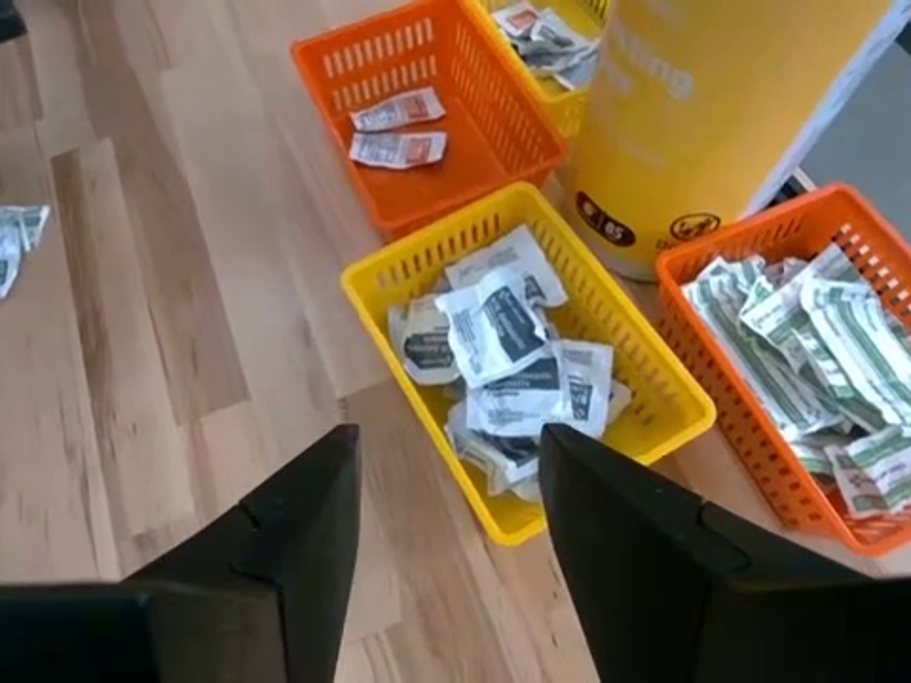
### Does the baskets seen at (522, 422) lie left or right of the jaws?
Right.

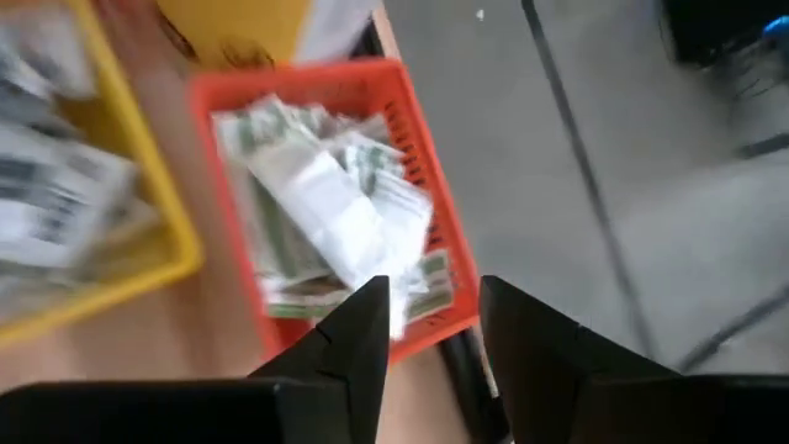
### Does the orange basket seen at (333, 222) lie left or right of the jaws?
Left.

